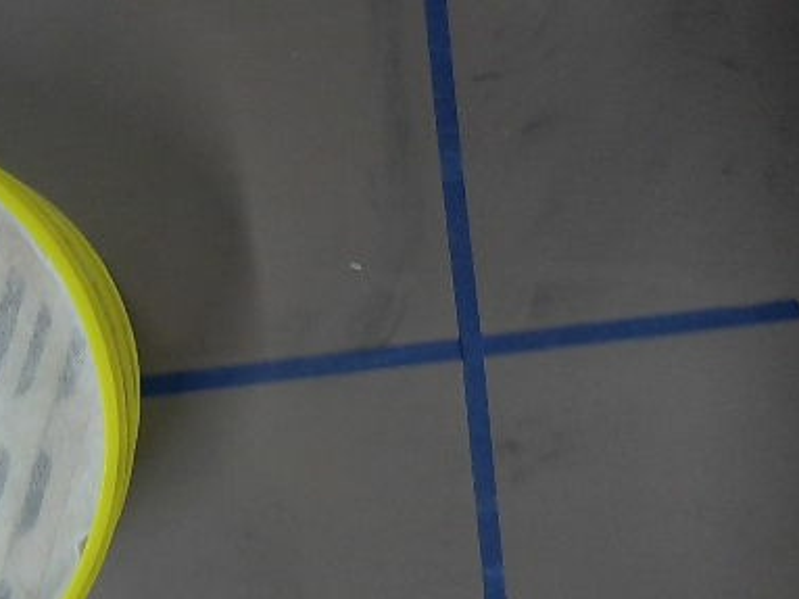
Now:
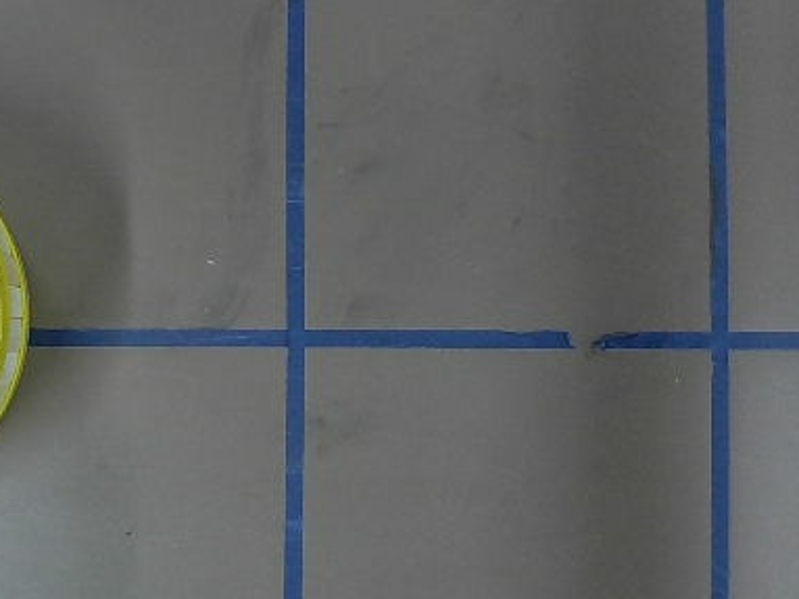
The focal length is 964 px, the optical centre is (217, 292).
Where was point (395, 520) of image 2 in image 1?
[612, 552]
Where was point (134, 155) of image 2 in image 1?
[245, 142]
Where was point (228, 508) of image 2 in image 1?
[410, 564]
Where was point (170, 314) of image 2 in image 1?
[312, 336]
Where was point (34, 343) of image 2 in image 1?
[146, 394]
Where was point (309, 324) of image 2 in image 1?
[486, 328]
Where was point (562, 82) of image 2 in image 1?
out of view
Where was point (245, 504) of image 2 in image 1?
[430, 556]
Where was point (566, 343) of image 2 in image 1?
[797, 314]
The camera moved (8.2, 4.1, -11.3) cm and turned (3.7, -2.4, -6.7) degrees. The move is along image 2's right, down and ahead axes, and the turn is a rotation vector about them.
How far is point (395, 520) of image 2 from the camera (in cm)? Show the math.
Match in image 1: (612, 552)
Lens distortion: small
Corrected for the turn = (612, 552) rotated by (-3.7, 2.4, 6.7) degrees = (631, 674)
Disparity in x = 631 - 395 = 236 px
Pixels from centre = 631 - 217 = 414 px
Depth = (focal length · move right - pixels from centre · move ahead) / disparity = (964 · 8.2 - 414 · (-11.3)) / 236 = (7904.8 - (-4678.2)) / 236 = 12583 / 236 = 53.3 cm
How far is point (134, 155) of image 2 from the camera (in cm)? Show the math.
Match in image 1: (245, 142)
Lens distortion: small
Corrected for the turn = (245, 142) rotated by (-3.7, 2.4, 6.7) degrees = (299, 211)
Disparity in x = 299 - 134 = 165 px
Pixels from centre = 299 - 217 = 82 px
Depth = (focal length · move right - pixels from centre · move ahead) / disparity = (964 · 8.2 - 82 · (-11.3)) / 165 = (7904.8 - (-926.6)) / 165 = 8831.4 / 165 = 53.5 cm
